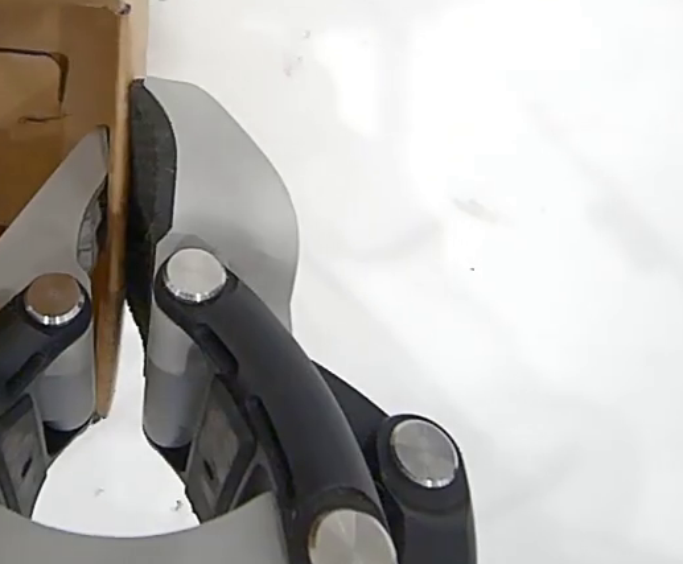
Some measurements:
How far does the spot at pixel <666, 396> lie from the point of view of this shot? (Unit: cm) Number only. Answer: 22.1
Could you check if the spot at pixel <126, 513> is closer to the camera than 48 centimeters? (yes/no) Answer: yes
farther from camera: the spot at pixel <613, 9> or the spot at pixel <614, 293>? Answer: spot at pixel <614, 293>
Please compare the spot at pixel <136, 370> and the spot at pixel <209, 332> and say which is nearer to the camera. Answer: spot at pixel <209, 332>
